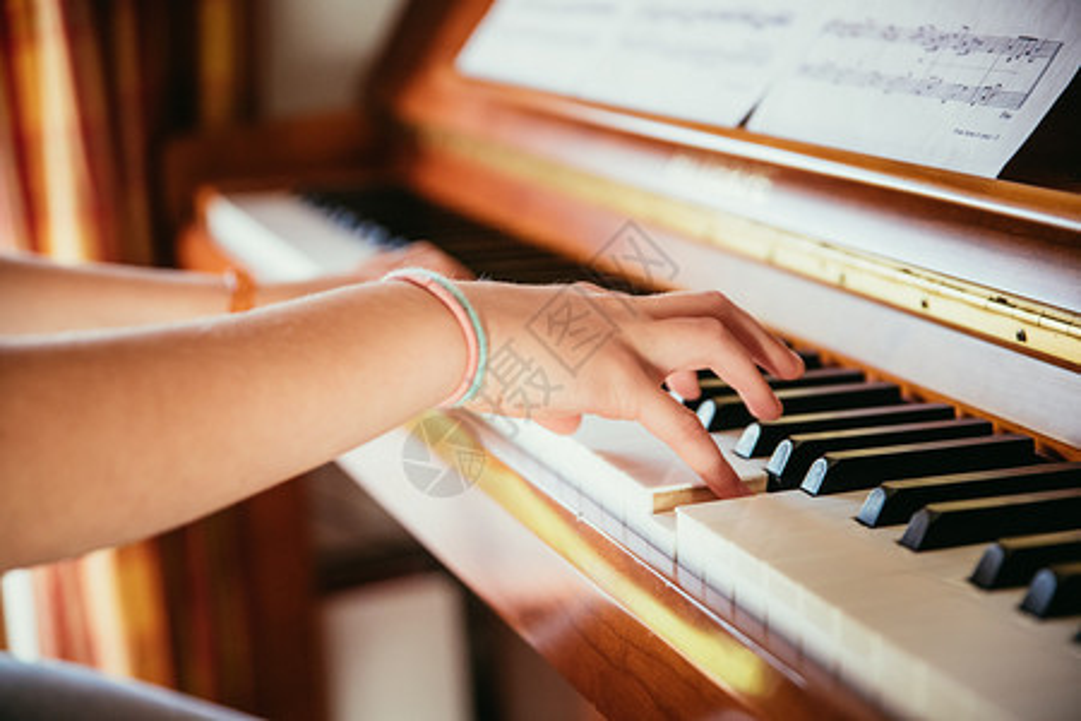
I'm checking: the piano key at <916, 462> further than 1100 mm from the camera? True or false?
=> false
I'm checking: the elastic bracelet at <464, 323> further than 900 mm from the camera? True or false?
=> false
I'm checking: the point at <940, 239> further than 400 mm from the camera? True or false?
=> true
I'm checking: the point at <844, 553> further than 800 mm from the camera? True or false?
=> false
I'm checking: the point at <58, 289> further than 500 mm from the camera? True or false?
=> true
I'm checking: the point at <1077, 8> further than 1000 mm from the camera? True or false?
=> false
